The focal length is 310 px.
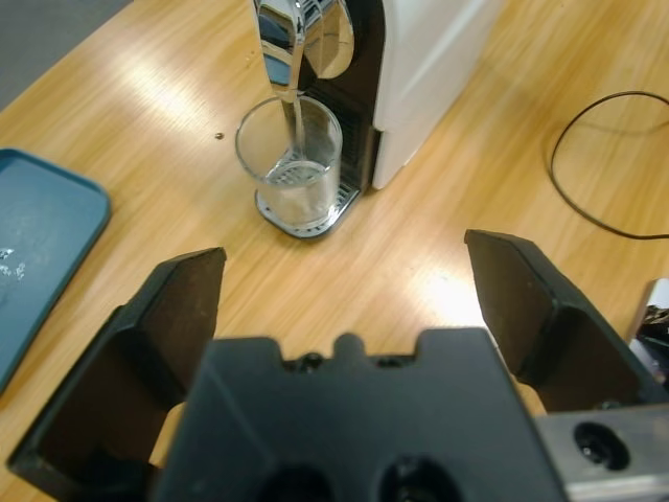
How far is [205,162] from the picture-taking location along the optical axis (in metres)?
0.33

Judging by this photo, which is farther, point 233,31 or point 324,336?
point 233,31

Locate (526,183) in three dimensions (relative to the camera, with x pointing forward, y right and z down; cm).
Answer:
(32.7, 19.5, -9.2)

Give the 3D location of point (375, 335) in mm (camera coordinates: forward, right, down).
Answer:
(282, 31, 58)

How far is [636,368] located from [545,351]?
0.02 m

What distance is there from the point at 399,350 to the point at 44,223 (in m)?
0.37

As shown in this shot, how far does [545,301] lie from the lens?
3.05 inches

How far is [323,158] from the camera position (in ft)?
0.91

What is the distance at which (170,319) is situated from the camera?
0.09m

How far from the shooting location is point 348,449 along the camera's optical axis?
43 mm

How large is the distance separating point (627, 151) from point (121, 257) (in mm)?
547

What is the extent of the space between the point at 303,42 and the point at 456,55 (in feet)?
0.50

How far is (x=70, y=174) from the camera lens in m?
0.31

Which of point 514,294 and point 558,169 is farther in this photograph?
point 558,169

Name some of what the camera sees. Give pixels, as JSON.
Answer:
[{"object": "glass", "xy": [291, 157]}]

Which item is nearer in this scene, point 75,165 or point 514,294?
point 514,294

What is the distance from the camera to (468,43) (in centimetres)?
24.9

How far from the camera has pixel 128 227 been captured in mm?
305
